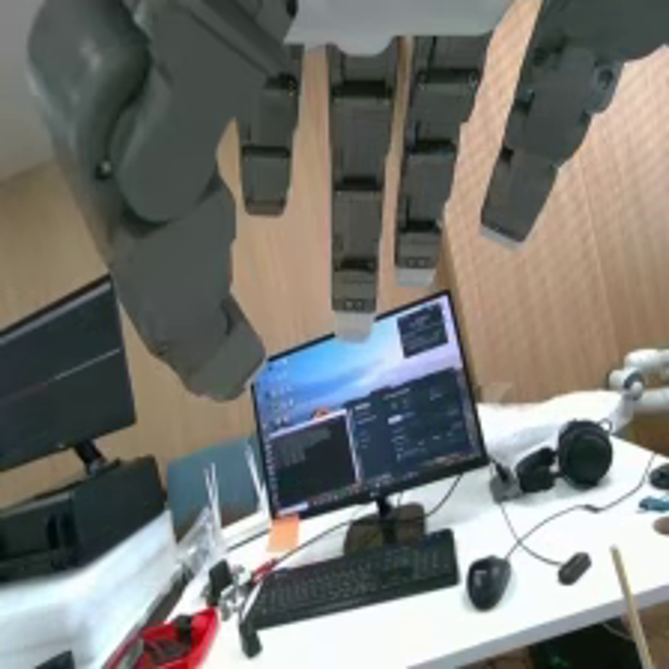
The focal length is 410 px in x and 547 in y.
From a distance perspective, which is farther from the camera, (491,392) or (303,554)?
(491,392)

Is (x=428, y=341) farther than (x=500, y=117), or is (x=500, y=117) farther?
(x=500, y=117)

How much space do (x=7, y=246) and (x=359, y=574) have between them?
10.783ft

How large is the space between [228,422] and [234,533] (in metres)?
1.58

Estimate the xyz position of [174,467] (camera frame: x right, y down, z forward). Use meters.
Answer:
(-0.993, 0.611, 2.465)

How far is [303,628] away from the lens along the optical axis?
2.495 ft

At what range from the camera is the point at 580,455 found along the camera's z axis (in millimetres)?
878

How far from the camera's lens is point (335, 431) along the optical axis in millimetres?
1009

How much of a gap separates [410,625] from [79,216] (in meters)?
3.11

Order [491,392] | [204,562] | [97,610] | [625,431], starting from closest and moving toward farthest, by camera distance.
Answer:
[97,610]
[204,562]
[491,392]
[625,431]

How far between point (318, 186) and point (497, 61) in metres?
1.26

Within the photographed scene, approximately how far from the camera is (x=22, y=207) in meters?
2.89

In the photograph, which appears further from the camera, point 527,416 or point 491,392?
point 491,392

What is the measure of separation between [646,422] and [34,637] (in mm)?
3127

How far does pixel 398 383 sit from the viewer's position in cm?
98.4

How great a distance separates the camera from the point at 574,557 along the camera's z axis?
26.64 inches

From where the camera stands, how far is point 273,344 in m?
2.81

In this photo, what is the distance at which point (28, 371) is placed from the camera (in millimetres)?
1203

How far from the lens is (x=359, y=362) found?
1.01 metres

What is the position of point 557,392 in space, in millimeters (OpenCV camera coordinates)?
(1290, 265, 2408)

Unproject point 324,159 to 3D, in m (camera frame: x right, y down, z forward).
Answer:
(-0.103, -0.900, 2.813)

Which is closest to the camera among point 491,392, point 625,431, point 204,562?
point 204,562

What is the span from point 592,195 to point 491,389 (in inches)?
50.19
